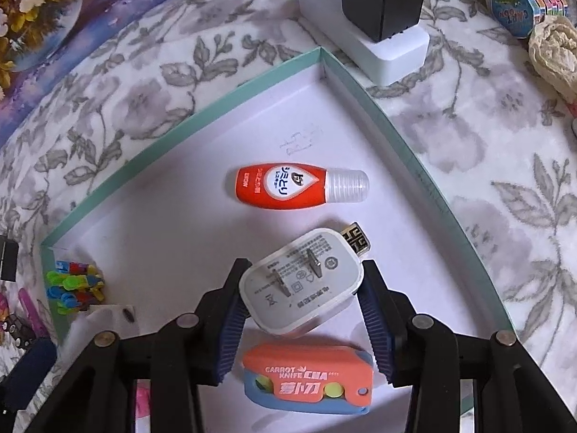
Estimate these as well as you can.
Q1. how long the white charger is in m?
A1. ~0.044m.

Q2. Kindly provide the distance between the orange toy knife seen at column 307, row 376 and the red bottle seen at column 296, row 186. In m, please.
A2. ~0.102m.

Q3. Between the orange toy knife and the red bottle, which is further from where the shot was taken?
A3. The red bottle.

